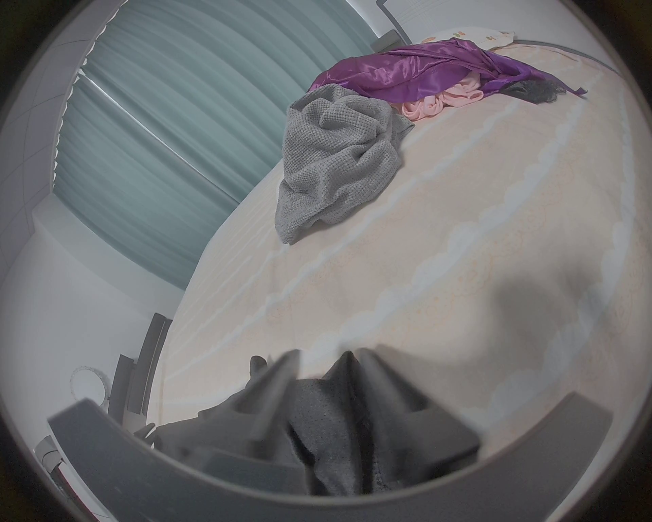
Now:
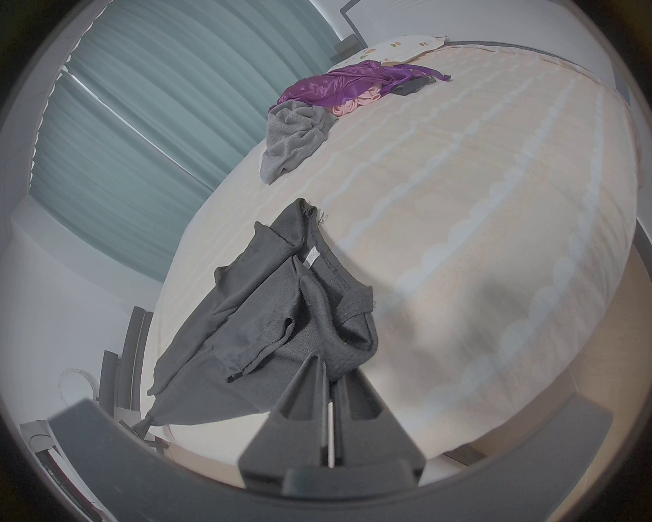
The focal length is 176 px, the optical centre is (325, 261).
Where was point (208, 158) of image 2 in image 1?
[232, 169]
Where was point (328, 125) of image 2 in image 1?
[399, 135]
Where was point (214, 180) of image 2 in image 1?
[240, 192]
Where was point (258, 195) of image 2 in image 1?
[273, 261]
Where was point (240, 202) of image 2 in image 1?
[249, 254]
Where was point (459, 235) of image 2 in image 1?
out of view
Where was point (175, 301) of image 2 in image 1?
[176, 361]
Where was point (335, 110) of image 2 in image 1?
[406, 110]
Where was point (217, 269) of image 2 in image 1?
[203, 410]
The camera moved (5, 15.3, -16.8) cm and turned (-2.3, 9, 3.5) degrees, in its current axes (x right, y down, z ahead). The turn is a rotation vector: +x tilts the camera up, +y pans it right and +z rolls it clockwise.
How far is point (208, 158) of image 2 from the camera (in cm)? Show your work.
Match in image 1: (232, 169)
Lens distortion: too large to triangulate
Depth ≈ 120.5 cm
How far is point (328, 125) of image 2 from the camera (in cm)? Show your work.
Match in image 1: (399, 135)
Lens distortion: too large to triangulate
Depth ≈ 37.0 cm
